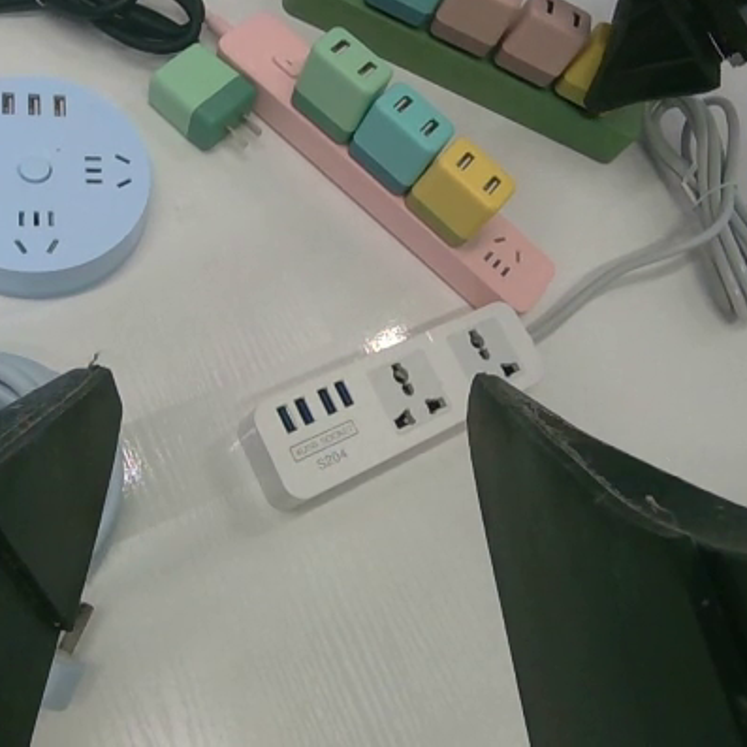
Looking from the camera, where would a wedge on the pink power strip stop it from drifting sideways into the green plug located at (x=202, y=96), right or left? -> left
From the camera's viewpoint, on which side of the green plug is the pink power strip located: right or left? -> right
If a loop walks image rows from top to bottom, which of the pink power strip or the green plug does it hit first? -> the green plug
